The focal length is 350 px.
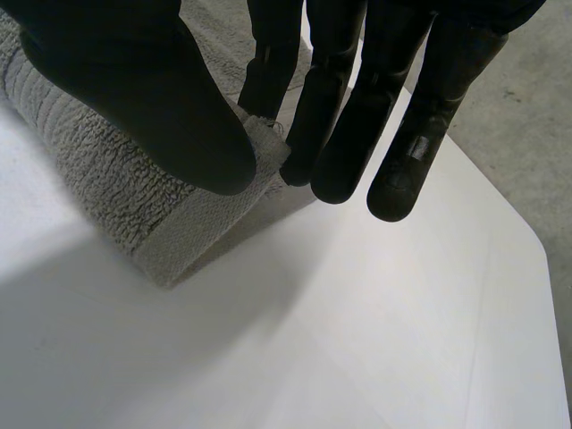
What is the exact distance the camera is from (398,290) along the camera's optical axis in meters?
0.25

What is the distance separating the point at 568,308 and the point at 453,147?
0.33m

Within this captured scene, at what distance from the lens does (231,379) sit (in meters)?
0.15

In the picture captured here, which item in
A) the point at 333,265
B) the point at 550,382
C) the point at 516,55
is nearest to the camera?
the point at 333,265

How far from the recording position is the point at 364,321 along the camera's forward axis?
214mm

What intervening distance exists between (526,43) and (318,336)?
57.0 centimetres

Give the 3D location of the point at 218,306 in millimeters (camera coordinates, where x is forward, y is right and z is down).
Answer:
(161, -29, 43)

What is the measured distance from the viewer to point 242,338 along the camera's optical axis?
0.528 ft

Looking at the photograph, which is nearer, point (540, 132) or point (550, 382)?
point (550, 382)

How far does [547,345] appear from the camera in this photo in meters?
0.38

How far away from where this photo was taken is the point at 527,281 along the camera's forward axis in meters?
0.45

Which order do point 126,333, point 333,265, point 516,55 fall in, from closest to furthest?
1. point 126,333
2. point 333,265
3. point 516,55

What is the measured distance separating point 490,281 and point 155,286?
35.4cm

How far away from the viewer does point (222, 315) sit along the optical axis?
160 mm

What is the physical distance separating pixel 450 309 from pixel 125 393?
0.25m

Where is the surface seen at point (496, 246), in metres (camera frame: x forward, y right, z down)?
(0.446, 0.273, 0.044)

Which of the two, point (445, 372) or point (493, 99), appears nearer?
point (445, 372)

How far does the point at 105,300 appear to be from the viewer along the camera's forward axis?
134 mm

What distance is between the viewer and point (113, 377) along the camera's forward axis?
12.5cm

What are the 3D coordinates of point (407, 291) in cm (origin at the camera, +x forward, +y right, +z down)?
(25.6, 9.1, 5.8)

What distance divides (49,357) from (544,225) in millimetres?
708

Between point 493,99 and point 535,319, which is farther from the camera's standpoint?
point 493,99

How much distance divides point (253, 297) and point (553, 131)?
590 millimetres
